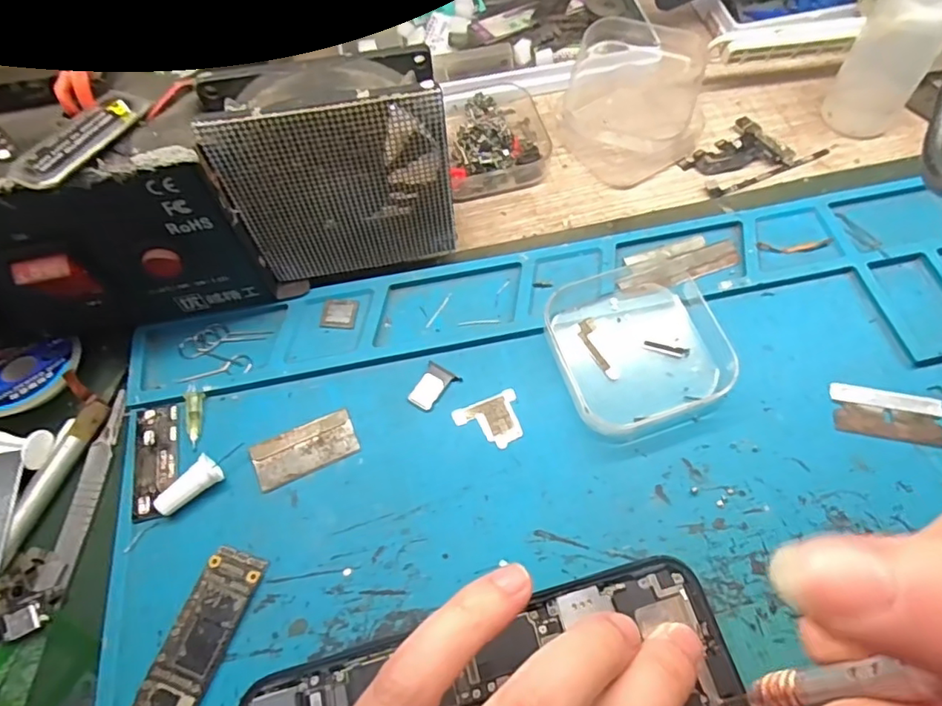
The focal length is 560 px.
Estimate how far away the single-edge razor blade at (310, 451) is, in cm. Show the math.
Opposite edges: (254, 470), (354, 429)
True size ≈ 4.1 cm
Size in pixels = √((354 − 254)² + (470 − 429)²) = 108 px
Depth = focal length × true size / size in pixels = 560 × 4.1 / 108 = 21.3 cm
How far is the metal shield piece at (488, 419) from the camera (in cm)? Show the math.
Opposite edges: (452, 420), (516, 395)
True size ≈ 2.6 cm
Size in pixels = √((516 − 452)² + (420 − 395)²) = 69 px
Depth = focal length × true size / size in pixels = 560 × 2.6 / 69 = 21.1 cm
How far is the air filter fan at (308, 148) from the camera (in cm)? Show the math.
Opposite edges: (195, 142), (444, 107)
True size ≈ 9.8 cm
Size in pixels = √((444 − 195)² + (142 − 107)²) = 251 px
Depth = focal length × true size / size in pixels = 560 × 9.8 / 251 = 21.9 cm
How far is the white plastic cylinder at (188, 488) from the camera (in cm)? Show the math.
Opposite edges: (161, 516), (216, 463)
True size ≈ 2.7 cm
Size in pixels = √((216 − 161)² + (516 − 463)²) = 76 px
Depth = focal length × true size / size in pixels = 560 × 2.7 / 76 = 19.9 cm
